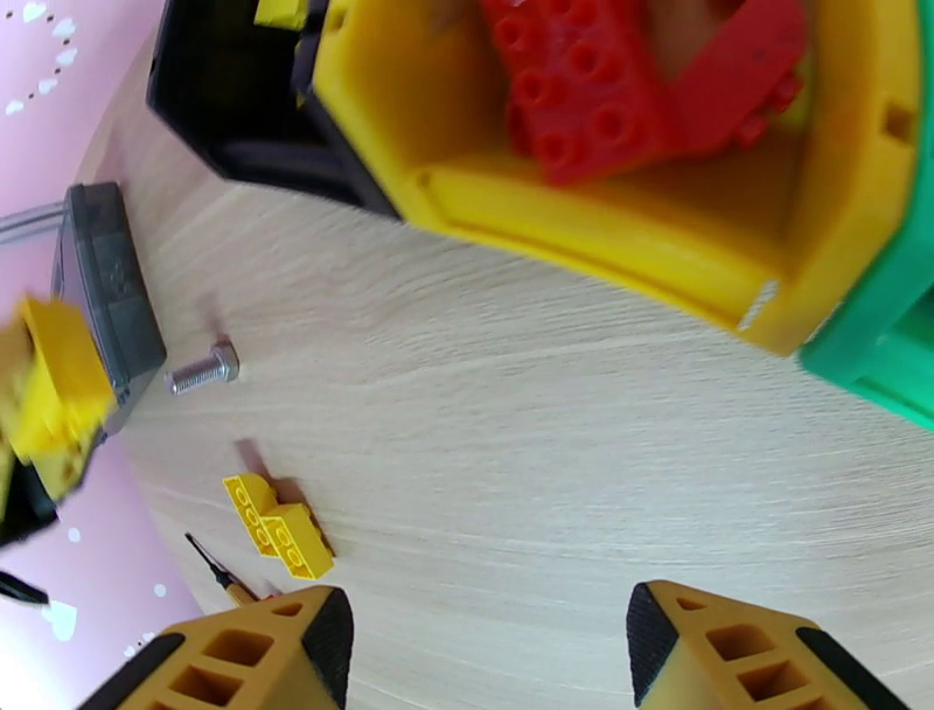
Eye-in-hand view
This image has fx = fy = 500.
Which side edge, left or right, could the green container at (894, 352) reach only after the longer sideways trip?
(a) right
(b) left
b
To approach the metal bolt at (206, 373) from its side facing toward the gripper, should you come in from the right or left, in the camera's view?
(a) left
(b) right
b
If you were moving the metal bolt at (206, 373) instead, would you move it right or left, as the camera sees it, to put it dead centre?
(a) left
(b) right
b
